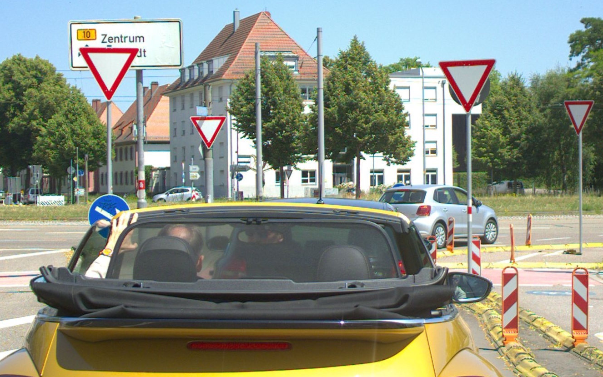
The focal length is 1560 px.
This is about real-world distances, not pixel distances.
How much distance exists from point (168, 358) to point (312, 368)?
1.37ft

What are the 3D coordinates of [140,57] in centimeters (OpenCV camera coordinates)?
(-220, -177, 2135)

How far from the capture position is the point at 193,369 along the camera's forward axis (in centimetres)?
452

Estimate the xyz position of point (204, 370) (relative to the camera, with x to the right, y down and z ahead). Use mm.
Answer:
(-283, 531, 4577)

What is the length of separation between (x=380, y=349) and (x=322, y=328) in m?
0.28

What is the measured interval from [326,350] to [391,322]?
0.38m

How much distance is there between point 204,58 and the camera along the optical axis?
2560 centimetres

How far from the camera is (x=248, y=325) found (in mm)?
4793

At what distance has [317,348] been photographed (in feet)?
14.4

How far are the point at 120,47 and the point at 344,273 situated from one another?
15988mm

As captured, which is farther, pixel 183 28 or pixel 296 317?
pixel 183 28

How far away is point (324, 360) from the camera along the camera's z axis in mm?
4552

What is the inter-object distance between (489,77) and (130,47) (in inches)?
194

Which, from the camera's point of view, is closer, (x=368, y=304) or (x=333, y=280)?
(x=368, y=304)

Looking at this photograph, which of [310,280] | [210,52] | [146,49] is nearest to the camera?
[310,280]

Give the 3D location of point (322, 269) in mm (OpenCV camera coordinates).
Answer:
(78, 297, 5732)

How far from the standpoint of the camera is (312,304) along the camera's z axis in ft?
16.3

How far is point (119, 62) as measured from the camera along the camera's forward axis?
69.9ft

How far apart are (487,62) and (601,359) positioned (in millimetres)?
8387

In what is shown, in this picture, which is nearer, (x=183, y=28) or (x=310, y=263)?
(x=310, y=263)

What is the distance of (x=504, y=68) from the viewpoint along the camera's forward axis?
21325mm

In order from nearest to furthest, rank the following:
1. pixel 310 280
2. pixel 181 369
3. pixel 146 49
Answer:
1. pixel 181 369
2. pixel 310 280
3. pixel 146 49

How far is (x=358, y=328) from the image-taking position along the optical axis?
184 inches
